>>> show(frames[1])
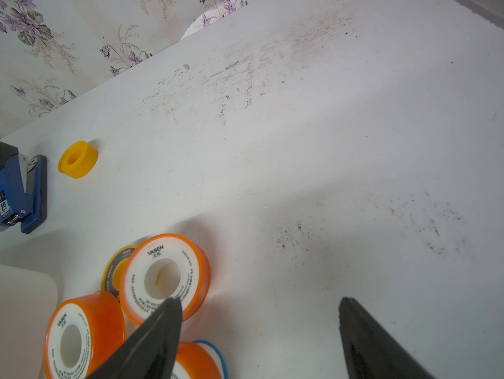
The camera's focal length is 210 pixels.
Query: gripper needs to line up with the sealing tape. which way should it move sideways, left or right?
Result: left
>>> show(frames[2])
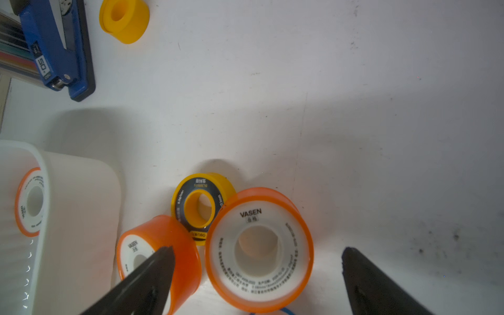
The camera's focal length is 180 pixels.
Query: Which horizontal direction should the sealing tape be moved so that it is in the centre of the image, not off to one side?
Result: right
